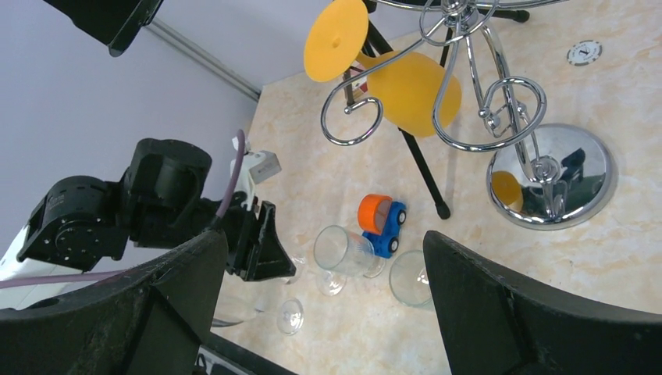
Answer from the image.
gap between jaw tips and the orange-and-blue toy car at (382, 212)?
About 39.9 centimetres
